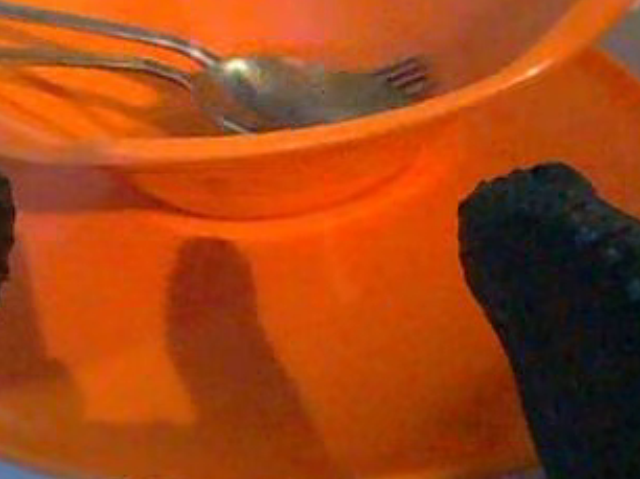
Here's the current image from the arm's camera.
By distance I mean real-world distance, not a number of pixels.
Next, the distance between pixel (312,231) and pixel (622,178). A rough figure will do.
About 7 centimetres, straight-line.
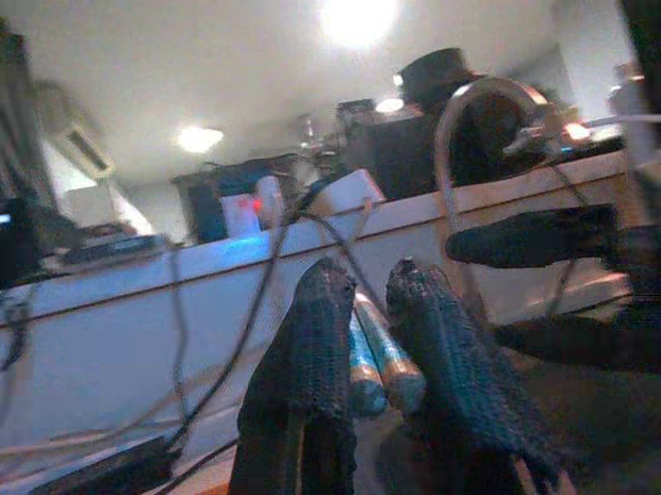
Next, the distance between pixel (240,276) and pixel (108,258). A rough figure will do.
About 14 centimetres, straight-line.
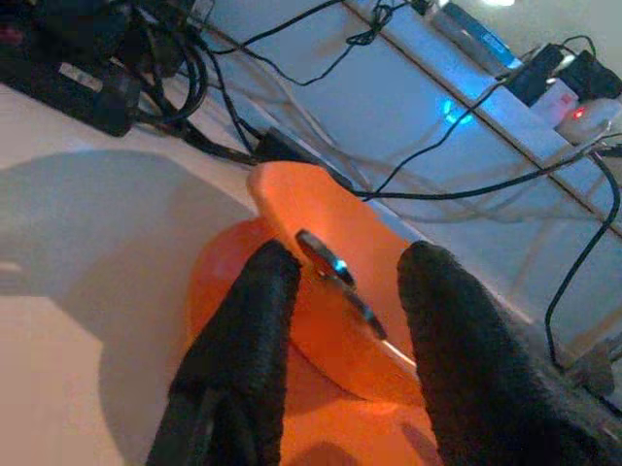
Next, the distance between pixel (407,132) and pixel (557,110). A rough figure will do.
About 21 centimetres, straight-line.
